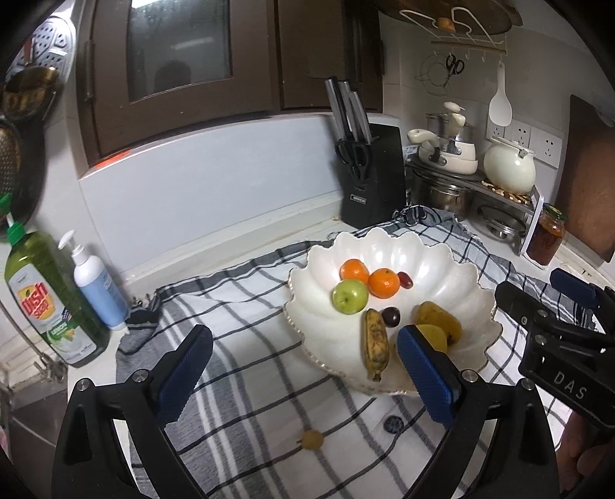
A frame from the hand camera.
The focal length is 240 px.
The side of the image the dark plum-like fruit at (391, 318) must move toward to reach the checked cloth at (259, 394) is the left.
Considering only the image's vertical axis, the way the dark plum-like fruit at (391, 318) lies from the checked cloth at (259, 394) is up.
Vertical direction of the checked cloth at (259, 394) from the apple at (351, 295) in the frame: down
